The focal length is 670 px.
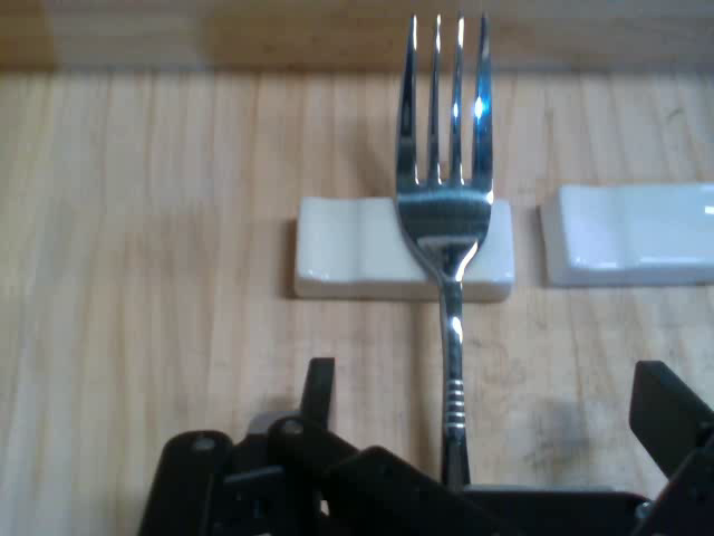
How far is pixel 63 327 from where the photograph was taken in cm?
22.9

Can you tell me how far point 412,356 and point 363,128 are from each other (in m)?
0.091

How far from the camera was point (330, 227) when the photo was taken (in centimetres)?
22.6

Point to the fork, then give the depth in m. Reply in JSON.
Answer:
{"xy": [449, 212], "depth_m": 0.221}

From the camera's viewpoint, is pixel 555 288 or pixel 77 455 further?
pixel 555 288

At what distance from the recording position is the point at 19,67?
262 millimetres

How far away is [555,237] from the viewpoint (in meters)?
0.233

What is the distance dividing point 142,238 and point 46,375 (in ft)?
0.182

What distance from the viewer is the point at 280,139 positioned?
0.842 feet

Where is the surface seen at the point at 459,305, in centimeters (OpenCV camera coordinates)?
(3.3, 1.2, 21.7)

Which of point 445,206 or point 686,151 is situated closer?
point 445,206

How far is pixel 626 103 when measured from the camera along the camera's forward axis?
266 mm

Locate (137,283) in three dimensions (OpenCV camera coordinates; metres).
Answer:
(-0.076, 0.006, 0.235)

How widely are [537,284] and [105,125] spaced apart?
17.1 centimetres

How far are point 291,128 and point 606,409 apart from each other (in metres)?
0.150

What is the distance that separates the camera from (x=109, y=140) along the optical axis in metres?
0.255

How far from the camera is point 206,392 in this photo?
0.727ft
